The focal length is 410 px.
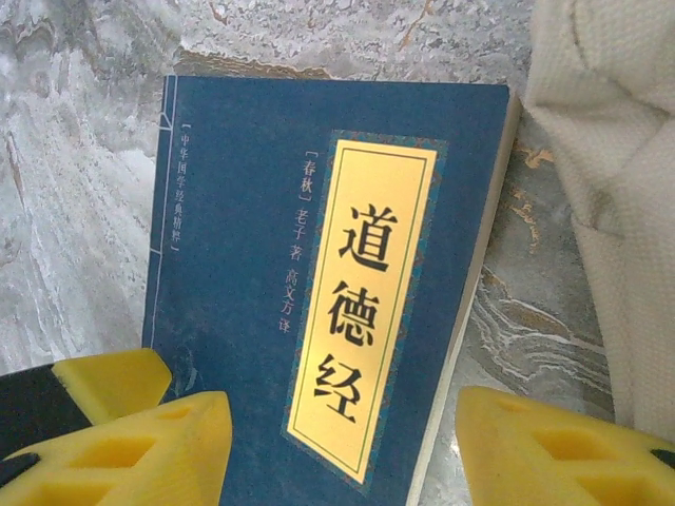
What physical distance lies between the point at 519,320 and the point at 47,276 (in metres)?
0.27

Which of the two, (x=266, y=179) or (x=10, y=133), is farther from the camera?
(x=10, y=133)

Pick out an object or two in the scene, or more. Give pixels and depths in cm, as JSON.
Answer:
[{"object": "gold title label", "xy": [364, 306], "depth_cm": 11.2}]

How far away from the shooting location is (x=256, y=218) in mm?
134

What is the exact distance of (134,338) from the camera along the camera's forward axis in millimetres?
198

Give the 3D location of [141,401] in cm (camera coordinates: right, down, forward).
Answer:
(-6.4, 4.8, 13.3)

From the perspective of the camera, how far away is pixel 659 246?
6.1 cm

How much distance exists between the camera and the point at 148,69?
0.18m

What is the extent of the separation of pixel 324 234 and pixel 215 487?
6.7cm

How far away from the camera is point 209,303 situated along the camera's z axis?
0.15 metres

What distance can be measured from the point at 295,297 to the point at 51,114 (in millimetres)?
211

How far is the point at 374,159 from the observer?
0.11m

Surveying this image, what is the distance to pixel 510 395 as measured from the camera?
3.31 inches

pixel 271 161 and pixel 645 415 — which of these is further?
pixel 271 161

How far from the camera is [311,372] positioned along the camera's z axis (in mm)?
123

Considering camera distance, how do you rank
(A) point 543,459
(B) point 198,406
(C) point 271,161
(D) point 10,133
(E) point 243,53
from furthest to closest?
(D) point 10,133, (E) point 243,53, (C) point 271,161, (B) point 198,406, (A) point 543,459

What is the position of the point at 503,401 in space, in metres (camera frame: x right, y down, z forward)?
(0.033, 0.030, 0.082)

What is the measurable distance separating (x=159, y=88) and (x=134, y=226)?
0.210 feet
